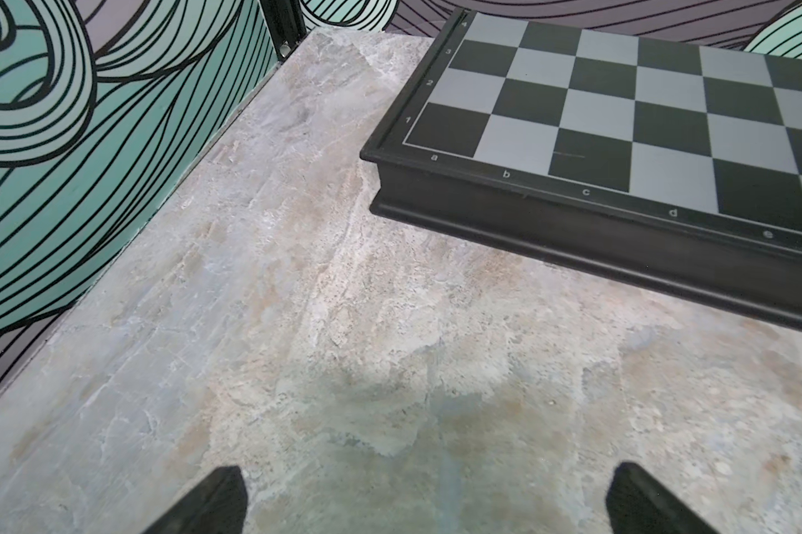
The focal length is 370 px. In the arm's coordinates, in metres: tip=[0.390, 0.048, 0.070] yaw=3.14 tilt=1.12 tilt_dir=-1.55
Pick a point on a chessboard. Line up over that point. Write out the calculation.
Chessboard: pixel (795, 161)
Going straight down, the gripper lands at: (431, 512)
Offset right in the image ≈ 0.192 m
Offset up in the image ≈ 0.140 m
Image right, in the arm's axes = (cos(yaw), sin(yaw)) = (cos(3.14), sin(3.14)) = (-1.000, 0.002)
Image up, in the arm's axes = (-sin(yaw), cos(yaw)) = (-0.002, -1.000)
Move = offset right × image right + offset up × image up = 0.192 × (-1.000, 0.002) + 0.140 × (-0.002, -1.000) = (-0.192, -0.140) m
Goal = tip + move = (0.390, 0.048) + (-0.192, -0.140) = (0.198, -0.092) m
Distance to move = √((-0.192)² + (-0.140)²) = 0.238 m
Lined up before the move (within 0.02 m)? 0.238 ≥ 0.02, so no
